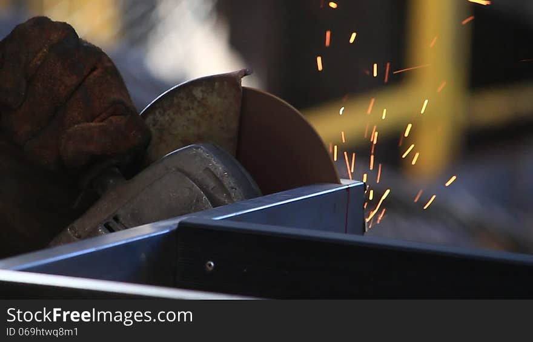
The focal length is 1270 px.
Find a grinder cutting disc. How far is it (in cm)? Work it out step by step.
Location: (241, 131)
Endpoints: (154, 101), (335, 169)
Size in pixels = sqrt((335 - 154)**2 + (169 - 101)**2) = 193 px
Real size ~ 20.0 cm
Distance from the camera = focal length * real size / size in pixels = 1270 * 20.0 / 193 = 131.6 cm
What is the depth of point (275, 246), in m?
0.893
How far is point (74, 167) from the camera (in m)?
1.259
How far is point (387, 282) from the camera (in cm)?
86.3
